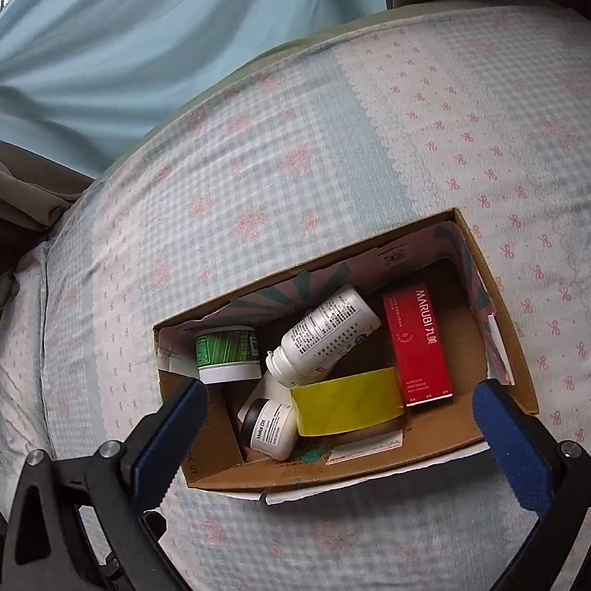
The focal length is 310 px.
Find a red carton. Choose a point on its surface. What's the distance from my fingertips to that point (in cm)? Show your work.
Where the fingertips would meet: at (341, 379), depth ≈ 12.9 cm
Red carton: at (410, 315), depth ≈ 26.8 cm
Ahead = object depth - fingertip depth = 26.8 - 12.9 = 13.9 cm
Right of the fingertips ≈ 6.1 cm
Down from the fingertips ≈ -1.7 cm
Distance = √(ahead² + right² + down²) = √(13.9² + 6.1² + (-1.7)²) = 15.3 cm
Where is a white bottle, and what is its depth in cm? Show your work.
Position in the image: (328, 332)
Edges: (277, 380), (365, 302)
Apparent span = √((365 - 277)² + (380 - 302)²) = 118 px
Real span ≈ 10.5 cm
Depth = focal length · real span / apparent span = 310 · 10.5 / 118 = 27.6 cm
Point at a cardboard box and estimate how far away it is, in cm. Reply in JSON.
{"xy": [433, 251], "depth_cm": 27.5}
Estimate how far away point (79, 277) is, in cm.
51.4
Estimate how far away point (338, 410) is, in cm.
23.0
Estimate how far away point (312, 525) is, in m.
0.28
